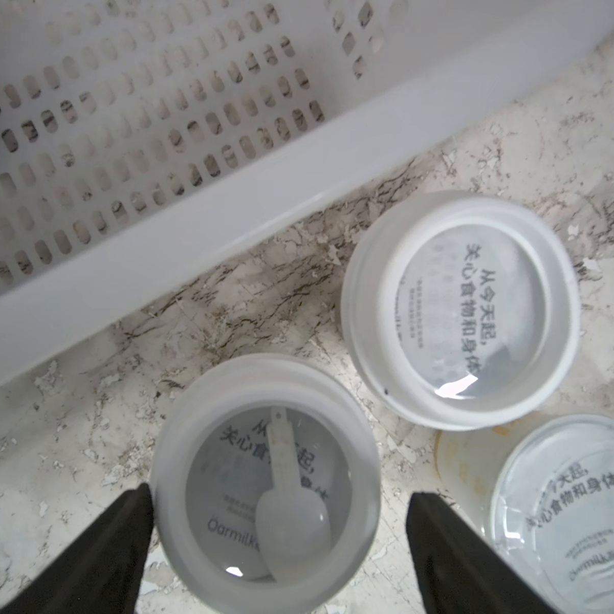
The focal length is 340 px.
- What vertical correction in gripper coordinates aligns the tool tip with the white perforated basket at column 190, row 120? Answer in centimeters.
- Move 9.1 centimeters up.
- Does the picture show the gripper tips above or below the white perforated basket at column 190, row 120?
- In the picture, the gripper tips are below the white perforated basket at column 190, row 120.
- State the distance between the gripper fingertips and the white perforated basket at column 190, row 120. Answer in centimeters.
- 16.0 centimeters away.
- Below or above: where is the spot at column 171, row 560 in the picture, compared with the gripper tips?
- The spot at column 171, row 560 appears below the gripper tips in the picture.
